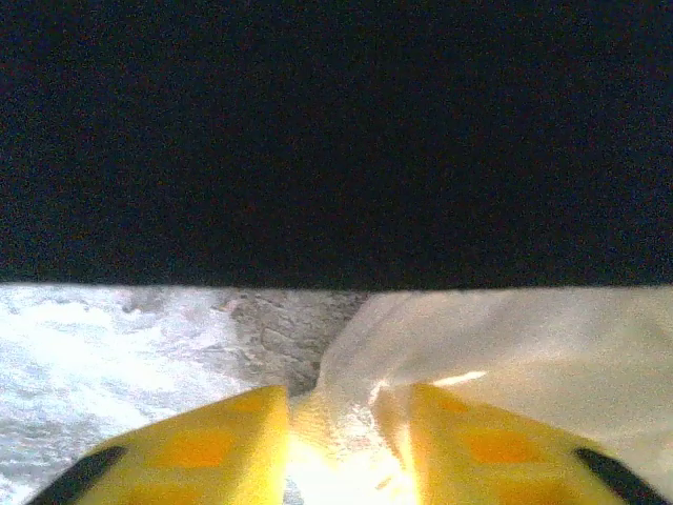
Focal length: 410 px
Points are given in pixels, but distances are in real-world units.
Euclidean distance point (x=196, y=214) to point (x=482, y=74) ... 6 cm.
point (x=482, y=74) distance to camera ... 8 cm.
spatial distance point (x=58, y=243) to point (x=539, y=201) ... 11 cm.
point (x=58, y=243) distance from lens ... 9 cm.
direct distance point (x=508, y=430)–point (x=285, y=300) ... 5 cm.
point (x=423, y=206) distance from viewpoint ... 8 cm.
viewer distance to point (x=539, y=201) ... 8 cm.
